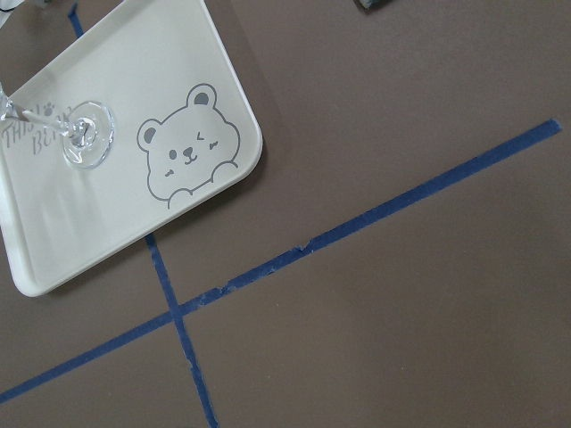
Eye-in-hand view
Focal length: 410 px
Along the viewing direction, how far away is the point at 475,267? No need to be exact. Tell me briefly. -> Roughly 278 mm from the viewpoint.
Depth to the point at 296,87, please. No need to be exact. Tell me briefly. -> It's about 340 mm away.
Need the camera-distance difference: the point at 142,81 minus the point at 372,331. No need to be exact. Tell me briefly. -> The point at 142,81 sits 101 mm further back.
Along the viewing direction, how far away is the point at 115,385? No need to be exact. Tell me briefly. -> Depth: 383 mm.
